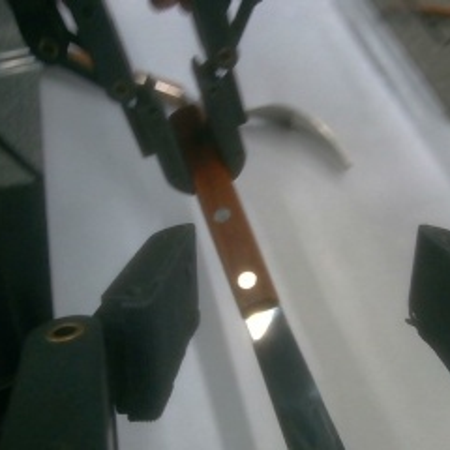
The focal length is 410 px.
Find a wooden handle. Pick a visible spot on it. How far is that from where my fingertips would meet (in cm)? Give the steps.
Where the fingertips would meet: at (299, 248), depth ≈ 11.2 cm
Wooden handle: at (239, 255), depth ≈ 13.6 cm
Forward = object depth − fingertip depth = 13.6 − 11.2 = 2.4 cm
Right of the fingertips ≈ -1.8 cm
Down from the fingertips ≈ 0.4 cm
Total distance = √(forward² + right² + down²) = √(2.4² + (-1.8)² + 0.4²) = 3.0 cm
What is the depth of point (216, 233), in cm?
14.2
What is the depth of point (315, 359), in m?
0.181
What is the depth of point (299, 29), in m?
0.283
